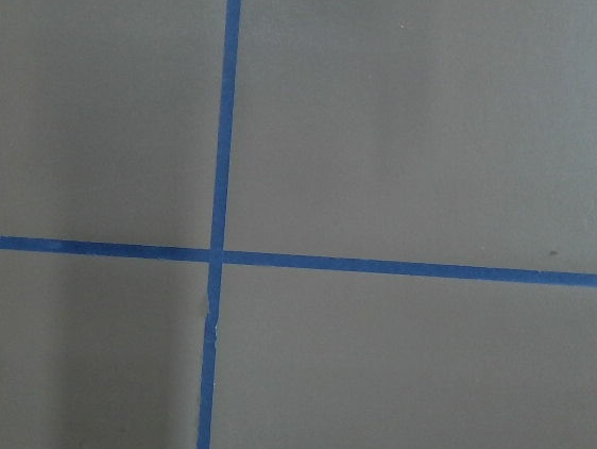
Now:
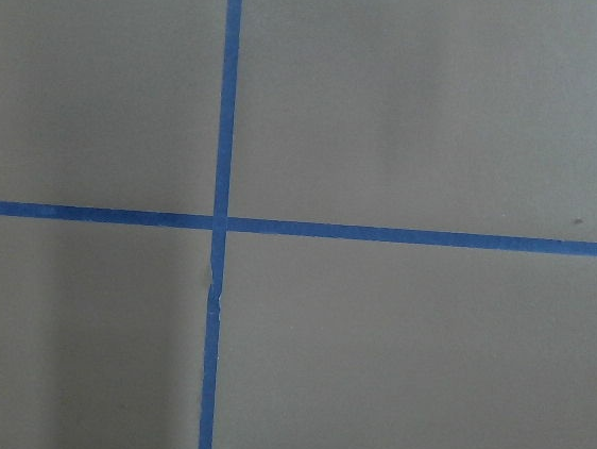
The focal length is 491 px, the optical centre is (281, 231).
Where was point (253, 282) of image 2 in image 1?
[248, 311]
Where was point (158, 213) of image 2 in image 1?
[159, 247]
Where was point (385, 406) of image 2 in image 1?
[373, 429]
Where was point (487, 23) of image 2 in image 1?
[465, 70]
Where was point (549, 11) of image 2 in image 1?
[523, 58]
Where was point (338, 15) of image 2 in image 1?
[326, 63]
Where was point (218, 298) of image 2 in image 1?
[214, 327]
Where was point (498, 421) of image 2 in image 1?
[481, 443]
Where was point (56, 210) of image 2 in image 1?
[62, 244]
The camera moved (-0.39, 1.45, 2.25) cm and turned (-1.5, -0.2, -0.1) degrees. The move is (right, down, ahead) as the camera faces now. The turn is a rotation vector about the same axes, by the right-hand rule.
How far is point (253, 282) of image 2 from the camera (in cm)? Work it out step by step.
In image 1: (248, 311)
Lens distortion: small
Corrected for the turn = (248, 311) rotated by (1.5, 0.2, 0.1) degrees = (250, 298)
Parallax in y = 298 - 282 = 16 px
Pixels from centre = 298 - 231 = 67 px
Depth = (focal length · move down - pixels from centre · move ahead) / parallax = (491 · 1.45 - 67 · 2.25) / 16 = (711.95 - 150.75) / 16 = 561.2 / 16 = 35.1 cm
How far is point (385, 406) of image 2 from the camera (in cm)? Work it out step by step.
In image 1: (373, 429)
Lens distortion: small
Corrected for the turn = (373, 429) rotated by (1.5, 0.2, 0.1) degrees = (374, 414)
Parallax in x = 374 - 385 = -11 px
Pixels from centre = 374 - 281 = 93 px
Depth = (focal length · move right - pixels from centre · move ahead) / parallax = (491 · (-0.39) - 93 · 2.25) / (-11) = (-191.49 - 209.25) / (-11) = -400.74 / (-11) = 36.4 cm
